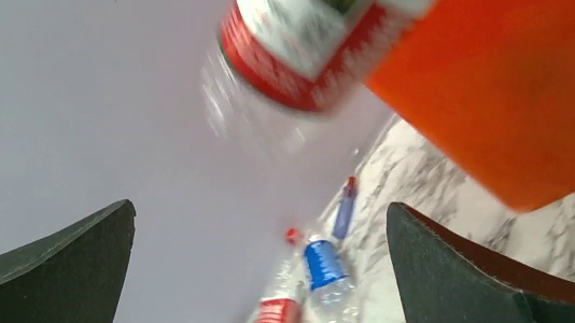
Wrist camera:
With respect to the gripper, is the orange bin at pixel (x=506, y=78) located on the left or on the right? Right.
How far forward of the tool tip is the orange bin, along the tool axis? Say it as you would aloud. Twenty centimetres.
